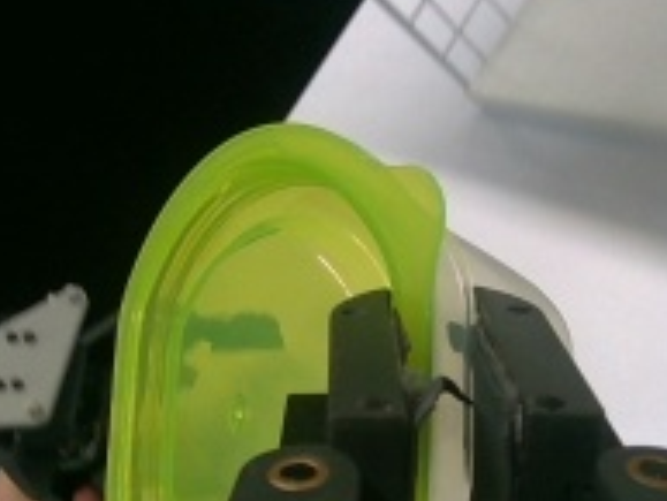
Distance of pixel (39, 91) from camera < 50 centimeters? Answer yes or no.
No.
Is pixel (485, 167) nearer to the point the photo was taken from than pixel (637, 95)? Answer yes or no.
No.
How far back from pixel (457, 105) is pixel (46, 243) along the optical axis?
Roughly 73.8 centimeters.
Please determine how far apart pixel (457, 105) and pixel (482, 215) are.
Roughly 8.7 centimeters.
Answer this for the image: pixel (309, 499) closer to the camera than pixel (482, 215)? Answer yes or no.
Yes.
